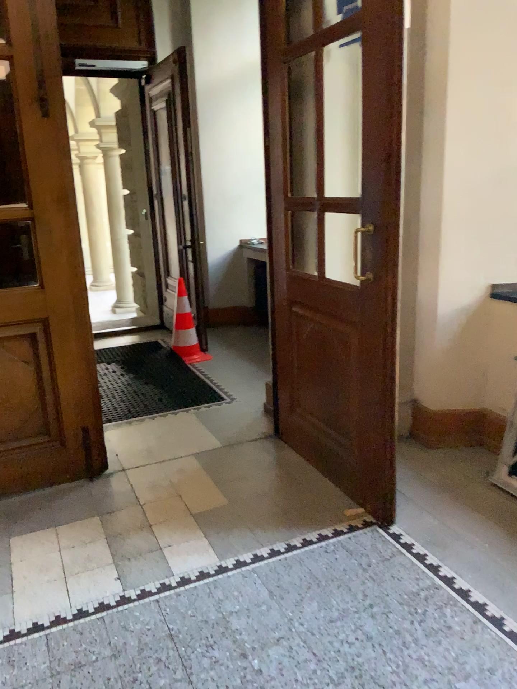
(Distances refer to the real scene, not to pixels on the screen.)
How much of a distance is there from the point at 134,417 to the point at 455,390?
207 centimetres

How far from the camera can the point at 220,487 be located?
2.96 m

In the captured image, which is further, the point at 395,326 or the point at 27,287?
the point at 395,326

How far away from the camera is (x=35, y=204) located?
8.79 ft

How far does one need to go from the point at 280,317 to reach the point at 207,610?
1.62 meters

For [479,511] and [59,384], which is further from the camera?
[59,384]

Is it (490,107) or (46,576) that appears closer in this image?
(46,576)

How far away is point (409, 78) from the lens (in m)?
2.68

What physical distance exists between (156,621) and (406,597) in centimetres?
92

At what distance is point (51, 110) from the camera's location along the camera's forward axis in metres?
2.60

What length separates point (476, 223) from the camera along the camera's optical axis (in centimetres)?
303

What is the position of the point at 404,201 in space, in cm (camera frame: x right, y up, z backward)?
(74, 68, -289)

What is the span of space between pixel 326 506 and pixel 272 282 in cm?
128

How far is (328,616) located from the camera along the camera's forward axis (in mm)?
2053

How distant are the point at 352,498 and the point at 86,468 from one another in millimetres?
1419

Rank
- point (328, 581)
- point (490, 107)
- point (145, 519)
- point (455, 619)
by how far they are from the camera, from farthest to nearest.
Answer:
point (490, 107)
point (145, 519)
point (328, 581)
point (455, 619)

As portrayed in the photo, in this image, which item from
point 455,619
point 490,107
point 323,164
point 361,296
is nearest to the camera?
point 455,619

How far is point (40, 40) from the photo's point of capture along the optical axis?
8.30 ft

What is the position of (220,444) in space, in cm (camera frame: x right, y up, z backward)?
(-22, -65, -348)

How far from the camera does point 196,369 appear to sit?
16.2ft

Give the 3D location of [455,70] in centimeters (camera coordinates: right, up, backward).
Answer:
(97, 132, -283)

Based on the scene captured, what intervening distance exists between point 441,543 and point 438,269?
4.74 ft

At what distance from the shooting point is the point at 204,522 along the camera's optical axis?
2.65m
